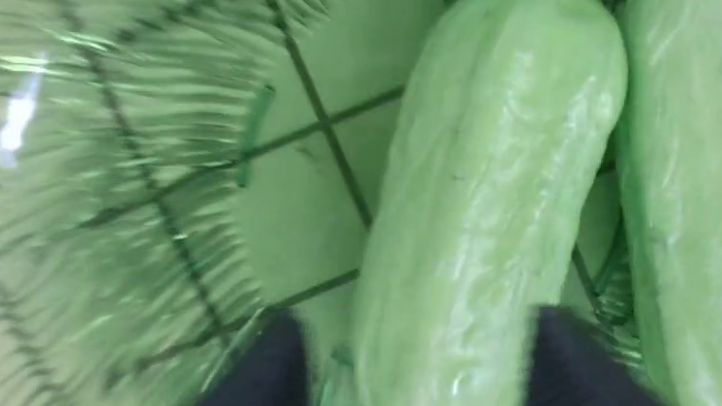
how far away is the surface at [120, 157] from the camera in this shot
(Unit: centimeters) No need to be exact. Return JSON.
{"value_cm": 22}
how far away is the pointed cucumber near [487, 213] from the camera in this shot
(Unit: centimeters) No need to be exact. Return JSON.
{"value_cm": 18}
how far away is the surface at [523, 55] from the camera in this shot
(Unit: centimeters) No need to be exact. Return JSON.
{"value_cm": 18}
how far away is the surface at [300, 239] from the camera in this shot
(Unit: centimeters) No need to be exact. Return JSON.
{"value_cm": 23}
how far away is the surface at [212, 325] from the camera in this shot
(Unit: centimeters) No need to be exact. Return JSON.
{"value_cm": 23}
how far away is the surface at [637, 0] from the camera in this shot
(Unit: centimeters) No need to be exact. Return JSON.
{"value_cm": 20}
